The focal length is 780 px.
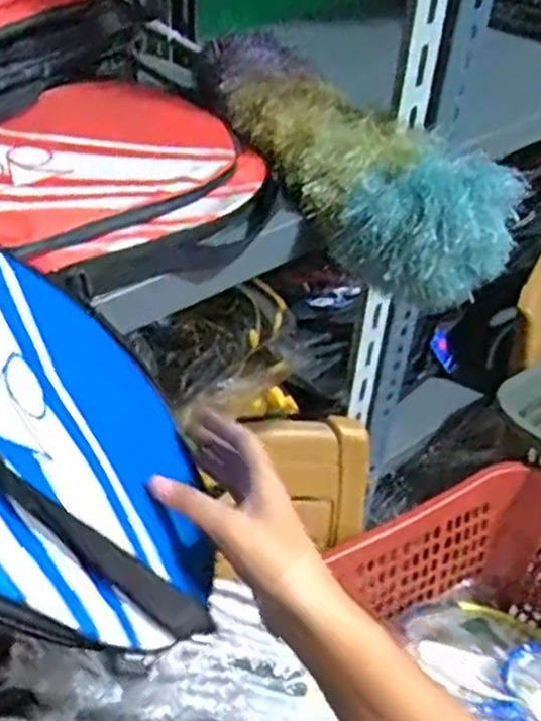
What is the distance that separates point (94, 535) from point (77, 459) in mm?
44

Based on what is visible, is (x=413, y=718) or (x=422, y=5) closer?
(x=413, y=718)

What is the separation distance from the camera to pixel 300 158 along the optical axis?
24.71 inches

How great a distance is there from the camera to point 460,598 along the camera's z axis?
1.088 metres

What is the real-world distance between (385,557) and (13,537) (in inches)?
28.26

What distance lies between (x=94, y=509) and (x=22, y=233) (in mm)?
234

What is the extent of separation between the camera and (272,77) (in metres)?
0.701

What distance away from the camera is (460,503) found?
0.989m

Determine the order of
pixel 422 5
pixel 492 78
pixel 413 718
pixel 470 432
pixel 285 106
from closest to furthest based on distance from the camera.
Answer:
pixel 413 718 < pixel 422 5 < pixel 285 106 < pixel 492 78 < pixel 470 432

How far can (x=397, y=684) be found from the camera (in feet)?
1.372

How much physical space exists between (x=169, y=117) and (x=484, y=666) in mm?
651

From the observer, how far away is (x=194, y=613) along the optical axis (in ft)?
1.428

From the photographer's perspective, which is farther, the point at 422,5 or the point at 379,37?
the point at 379,37

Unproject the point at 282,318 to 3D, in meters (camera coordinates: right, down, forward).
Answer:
(0.013, -0.050, 0.931)

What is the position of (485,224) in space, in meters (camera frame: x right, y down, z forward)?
(0.160, -0.101, 0.584)

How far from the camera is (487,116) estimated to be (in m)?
1.338

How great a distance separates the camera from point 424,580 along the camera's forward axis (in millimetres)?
1021

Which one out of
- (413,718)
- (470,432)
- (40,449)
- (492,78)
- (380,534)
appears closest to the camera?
(40,449)

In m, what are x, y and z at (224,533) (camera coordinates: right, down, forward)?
(-0.026, 0.097, 0.438)

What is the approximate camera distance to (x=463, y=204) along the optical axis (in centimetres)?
57.1

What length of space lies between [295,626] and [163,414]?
0.569ft

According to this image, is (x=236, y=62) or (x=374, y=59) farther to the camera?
(x=374, y=59)

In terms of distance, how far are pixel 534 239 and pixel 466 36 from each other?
2.921 ft
